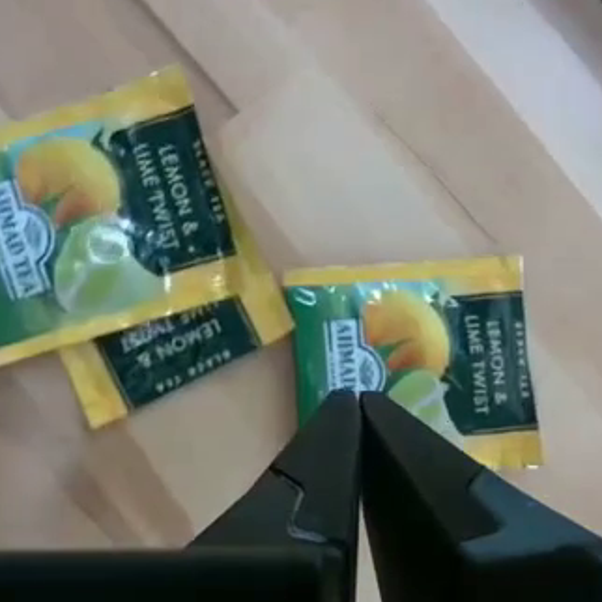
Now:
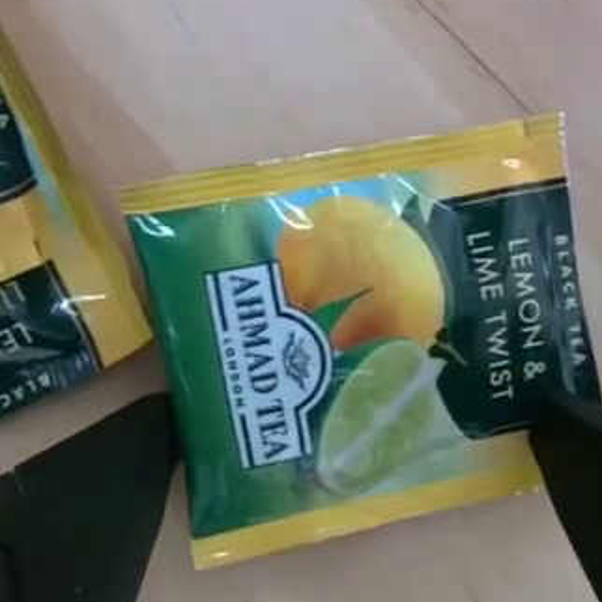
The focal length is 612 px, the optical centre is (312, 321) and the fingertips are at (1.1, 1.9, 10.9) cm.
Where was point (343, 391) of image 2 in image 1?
[390, 393]
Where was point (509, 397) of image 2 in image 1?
[485, 412]
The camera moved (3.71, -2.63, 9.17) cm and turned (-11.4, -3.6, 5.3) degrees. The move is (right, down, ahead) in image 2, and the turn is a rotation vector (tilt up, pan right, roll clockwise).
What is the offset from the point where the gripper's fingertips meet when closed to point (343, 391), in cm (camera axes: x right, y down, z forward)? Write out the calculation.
In image 1: (390, 393)
Lens distortion: small
With the camera's turn undone = (390, 393) rotated by (11.4, 3.6, -5.3) degrees = (430, 262)
Shift in y = 262 − 391 = -129 px
Pixels from centre = 262 − 321 = -59 px
Depth = (focal length × move down − pixels from centre × move ahead) ÷ shift = (612 × (-2.63) − (-59) × 9.17) ÷ (-129) = (-1609.56 − (-541.03)) ÷ (-129) = -1068.53 ÷ (-129) = 8.3 cm
Right of the camera = (x − centre x) × depth ÷ focal length = (343 − 312) × 8.3 ÷ 612 = 0.4 cm
Down from the camera = (y − centre y) × depth ÷ focal length = (391 − 321) × 8.3 ÷ 612 = 0.9 cm
Offset = (right, down, depth) − fingertips = (0.4, 0.9, 8.3) − (1.1, 1.9, 10.9) = (-0.7, -1.0, -2.6) cm
Is that point where the fingertips would close? maybe
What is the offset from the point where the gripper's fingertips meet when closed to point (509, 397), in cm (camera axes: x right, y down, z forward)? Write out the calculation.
In image 1: (485, 412)
Lens distortion: small
With the camera's turn undone = (485, 412) rotated by (11.4, 3.6, -5.3) degrees = (528, 272)
Shift in y = 272 − 397 = -125 px
Pixels from centre = 272 − 321 = -49 px
Depth = (focal length × move down − pixels from centre × move ahead) ÷ shift = (612 × (-2.63) − (-49) × 9.17) ÷ (-125) = (-1609.56 − (-449.33)) ÷ (-125) = -1160.23 ÷ (-125) = 9.3 cm
Right of the camera = (x − centre x) × depth ÷ focal length = (509 − 312) × 9.3 ÷ 612 = 3.0 cm
Down from the camera = (y − centre y) × depth ÷ focal length = (397 − 321) × 9.3 ÷ 612 = 1.2 cm
Offset = (right, down, depth) − fingertips = (3.0, 1.2, 9.3) − (1.1, 1.9, 10.9) = (1.9, -0.7, -1.6) cm
Is that point where the fingertips would close? maybe
